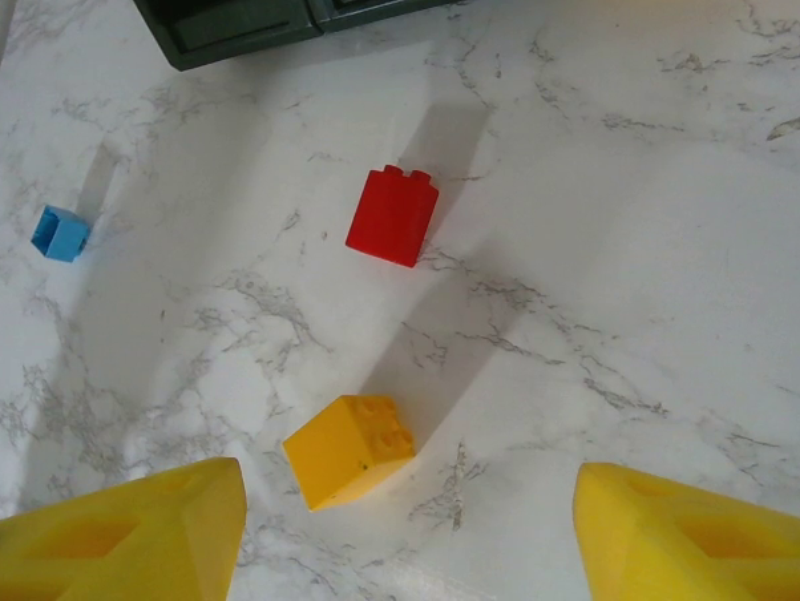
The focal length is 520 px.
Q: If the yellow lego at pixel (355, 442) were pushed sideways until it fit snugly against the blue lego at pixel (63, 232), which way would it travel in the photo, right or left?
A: left
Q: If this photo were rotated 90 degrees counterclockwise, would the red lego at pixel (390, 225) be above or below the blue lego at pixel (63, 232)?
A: above
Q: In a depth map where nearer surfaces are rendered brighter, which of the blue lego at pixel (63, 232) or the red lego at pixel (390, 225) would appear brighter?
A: the red lego
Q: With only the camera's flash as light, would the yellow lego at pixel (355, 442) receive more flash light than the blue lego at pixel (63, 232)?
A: yes
